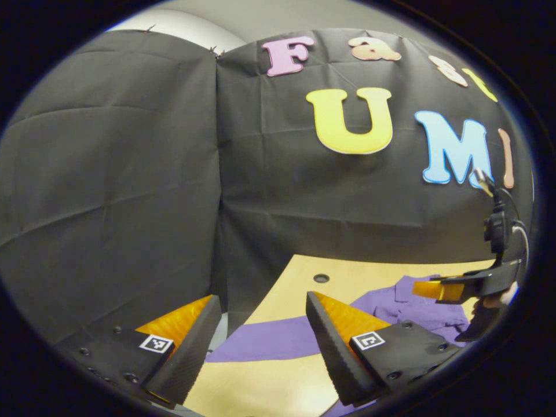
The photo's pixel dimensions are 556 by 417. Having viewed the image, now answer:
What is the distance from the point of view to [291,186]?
818mm

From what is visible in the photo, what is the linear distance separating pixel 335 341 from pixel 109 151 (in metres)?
0.812

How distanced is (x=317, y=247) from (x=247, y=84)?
1.044 meters

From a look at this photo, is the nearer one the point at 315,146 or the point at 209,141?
the point at 315,146

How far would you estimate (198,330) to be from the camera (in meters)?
0.082

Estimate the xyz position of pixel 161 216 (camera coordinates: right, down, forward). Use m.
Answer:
(-0.486, 0.035, 0.664)

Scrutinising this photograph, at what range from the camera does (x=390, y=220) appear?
24.71 inches

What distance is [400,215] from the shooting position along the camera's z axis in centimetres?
60.8

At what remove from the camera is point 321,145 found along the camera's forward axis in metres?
0.733

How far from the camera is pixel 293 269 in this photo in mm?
663

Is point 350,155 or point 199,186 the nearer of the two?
point 350,155

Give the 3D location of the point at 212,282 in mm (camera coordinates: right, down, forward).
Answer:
(-363, 473, 920)

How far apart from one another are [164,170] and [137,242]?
14.38 inches

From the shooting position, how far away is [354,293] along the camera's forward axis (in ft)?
1.573

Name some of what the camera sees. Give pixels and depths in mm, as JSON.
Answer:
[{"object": "sleeve", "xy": [261, 344], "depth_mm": 319}]

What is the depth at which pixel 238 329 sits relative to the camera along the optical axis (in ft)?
1.200

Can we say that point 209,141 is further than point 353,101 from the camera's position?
Yes

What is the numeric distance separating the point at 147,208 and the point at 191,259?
358 millimetres
